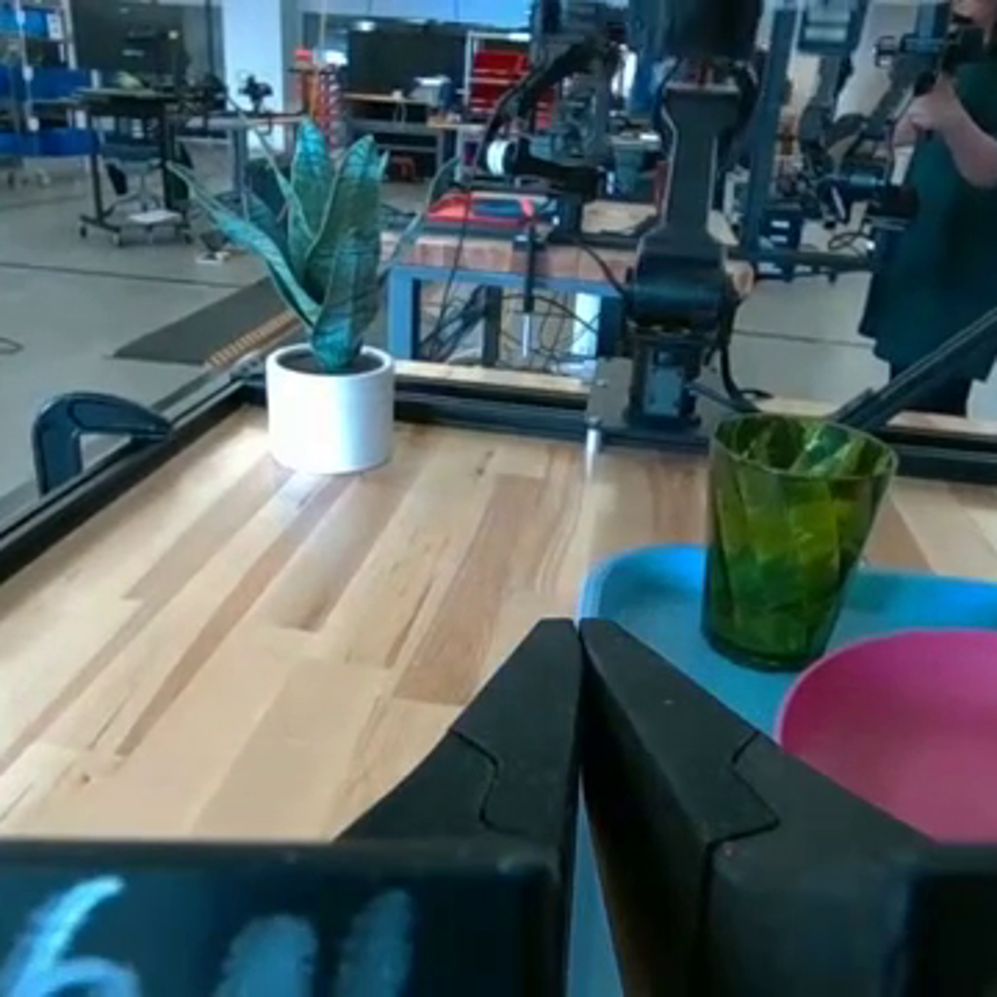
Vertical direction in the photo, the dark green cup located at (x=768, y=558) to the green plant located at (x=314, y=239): up.
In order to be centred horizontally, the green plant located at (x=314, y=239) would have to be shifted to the right.
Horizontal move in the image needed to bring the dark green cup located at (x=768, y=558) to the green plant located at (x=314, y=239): left.
